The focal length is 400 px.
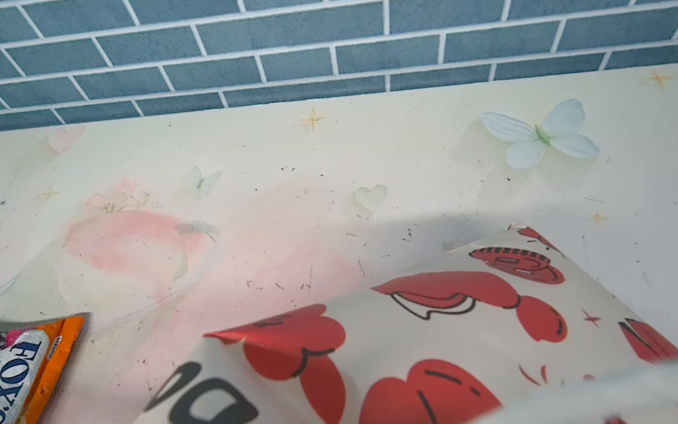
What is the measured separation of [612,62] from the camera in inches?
19.80

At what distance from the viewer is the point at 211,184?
1.474ft

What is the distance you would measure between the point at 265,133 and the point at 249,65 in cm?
8.5

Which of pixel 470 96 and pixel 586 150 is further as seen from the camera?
pixel 470 96

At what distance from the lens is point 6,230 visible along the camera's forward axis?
0.447 m

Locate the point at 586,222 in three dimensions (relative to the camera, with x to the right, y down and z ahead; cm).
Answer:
(22.3, 1.1, 37.1)

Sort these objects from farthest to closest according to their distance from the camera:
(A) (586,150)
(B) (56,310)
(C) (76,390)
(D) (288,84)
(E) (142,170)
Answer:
(D) (288,84) > (E) (142,170) > (A) (586,150) > (B) (56,310) > (C) (76,390)

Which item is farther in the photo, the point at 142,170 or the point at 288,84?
the point at 288,84

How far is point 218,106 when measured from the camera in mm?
560

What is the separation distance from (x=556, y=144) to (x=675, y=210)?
0.116 meters

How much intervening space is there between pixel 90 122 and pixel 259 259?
335 mm

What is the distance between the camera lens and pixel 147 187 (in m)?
0.458

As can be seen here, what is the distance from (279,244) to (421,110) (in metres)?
0.221

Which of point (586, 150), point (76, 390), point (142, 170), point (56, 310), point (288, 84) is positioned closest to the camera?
point (76, 390)

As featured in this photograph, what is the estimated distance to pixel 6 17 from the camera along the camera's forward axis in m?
0.481

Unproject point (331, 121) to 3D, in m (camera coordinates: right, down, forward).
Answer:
(-0.008, -0.093, 0.488)

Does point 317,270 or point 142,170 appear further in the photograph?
point 142,170

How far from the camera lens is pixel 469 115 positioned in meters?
0.469

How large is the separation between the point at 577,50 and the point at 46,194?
24.84 inches

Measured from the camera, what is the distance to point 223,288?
368 millimetres

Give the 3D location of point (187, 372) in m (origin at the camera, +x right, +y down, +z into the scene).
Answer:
(-0.035, 0.034, 0.086)

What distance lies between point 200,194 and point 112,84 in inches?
8.45

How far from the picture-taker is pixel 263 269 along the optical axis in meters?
0.376
